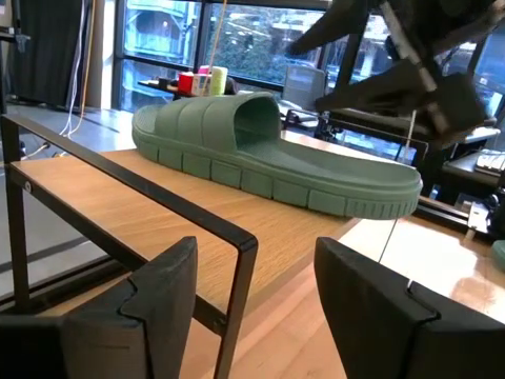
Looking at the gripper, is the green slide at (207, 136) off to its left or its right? Left
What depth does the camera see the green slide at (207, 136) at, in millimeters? 230 mm
